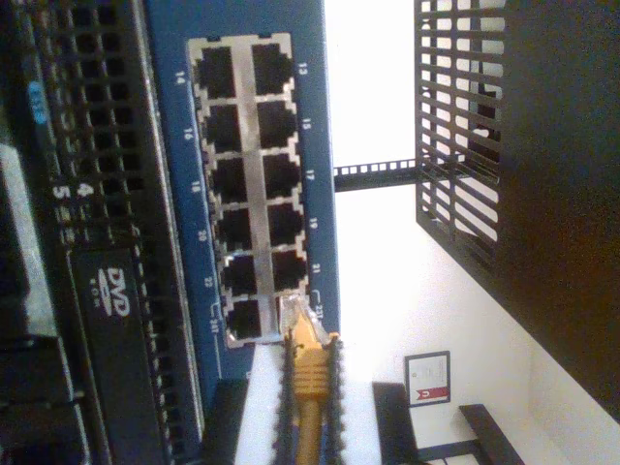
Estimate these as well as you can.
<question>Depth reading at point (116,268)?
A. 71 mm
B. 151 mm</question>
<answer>B</answer>
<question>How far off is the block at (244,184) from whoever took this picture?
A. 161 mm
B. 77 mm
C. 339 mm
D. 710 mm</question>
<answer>A</answer>
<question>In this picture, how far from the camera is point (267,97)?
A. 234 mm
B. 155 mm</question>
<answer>B</answer>
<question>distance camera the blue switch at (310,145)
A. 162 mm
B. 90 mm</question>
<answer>A</answer>
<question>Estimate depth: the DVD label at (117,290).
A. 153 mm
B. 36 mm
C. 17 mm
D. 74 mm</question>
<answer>A</answer>
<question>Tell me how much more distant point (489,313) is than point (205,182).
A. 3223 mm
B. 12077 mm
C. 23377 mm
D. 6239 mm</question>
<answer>A</answer>
